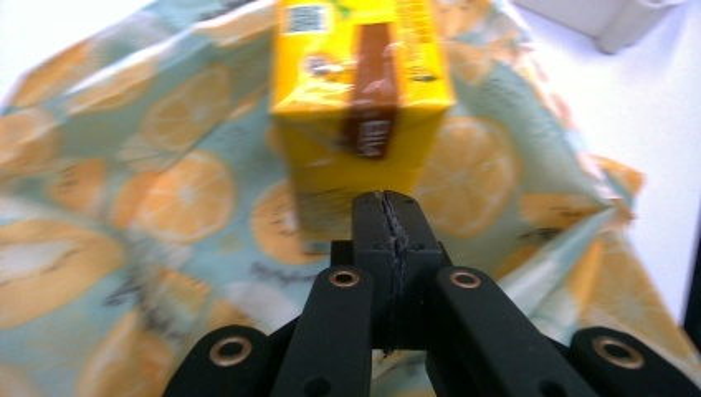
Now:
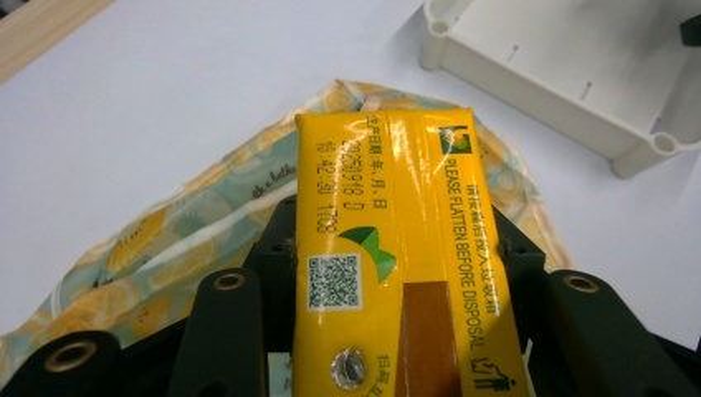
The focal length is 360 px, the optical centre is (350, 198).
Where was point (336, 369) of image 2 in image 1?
moved
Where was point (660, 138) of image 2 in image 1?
out of view
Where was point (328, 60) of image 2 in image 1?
out of view
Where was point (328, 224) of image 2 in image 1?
out of view
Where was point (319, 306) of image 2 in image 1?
moved
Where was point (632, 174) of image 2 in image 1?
[618, 46]
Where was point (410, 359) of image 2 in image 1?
moved
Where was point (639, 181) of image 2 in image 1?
[625, 57]
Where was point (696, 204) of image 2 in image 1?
[684, 76]
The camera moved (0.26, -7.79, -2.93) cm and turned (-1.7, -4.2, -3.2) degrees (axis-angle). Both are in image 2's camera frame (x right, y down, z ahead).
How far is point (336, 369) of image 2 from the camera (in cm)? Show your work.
Same point in image 1: it moved, so can't triangulate
Estimated depth ~ 6.8 cm
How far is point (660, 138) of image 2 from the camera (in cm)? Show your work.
Same point in image 1: out of view, so can't triangulate
Estimated depth ~ 22.3 cm
